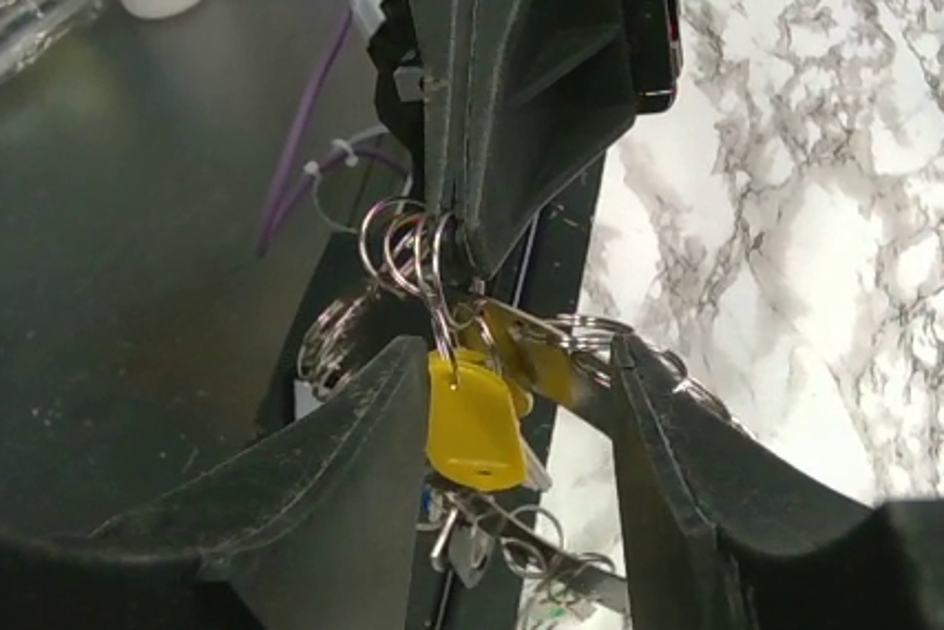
axial distance tip to the yellow key at (474, 436) (centimeters): 0.5
gripper lateral delta to the yellow key at (474, 436) (centimeters; positive means right): -1.0
